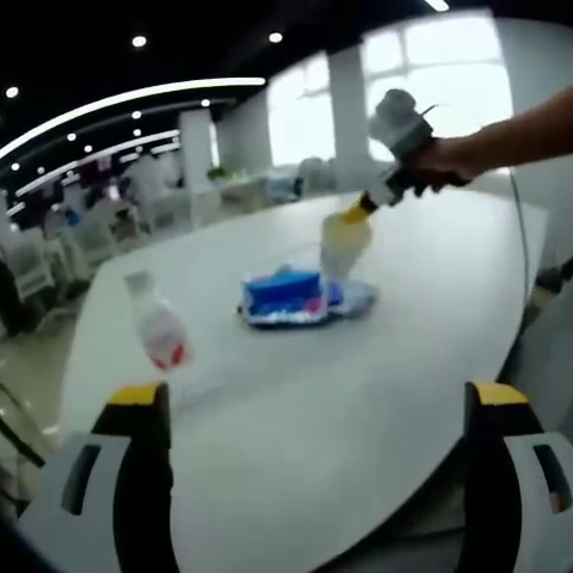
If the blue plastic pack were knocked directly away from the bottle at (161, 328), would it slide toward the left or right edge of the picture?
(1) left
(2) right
2
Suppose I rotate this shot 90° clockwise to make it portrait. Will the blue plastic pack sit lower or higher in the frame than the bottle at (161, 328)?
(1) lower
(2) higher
1
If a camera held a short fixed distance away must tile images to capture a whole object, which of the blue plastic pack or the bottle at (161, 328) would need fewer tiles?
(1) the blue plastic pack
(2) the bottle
2
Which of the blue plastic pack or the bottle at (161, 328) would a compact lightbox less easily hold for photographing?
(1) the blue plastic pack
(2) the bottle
1
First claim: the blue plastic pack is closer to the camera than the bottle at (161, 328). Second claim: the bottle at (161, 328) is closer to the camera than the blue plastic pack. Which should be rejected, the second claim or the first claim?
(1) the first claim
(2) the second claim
1
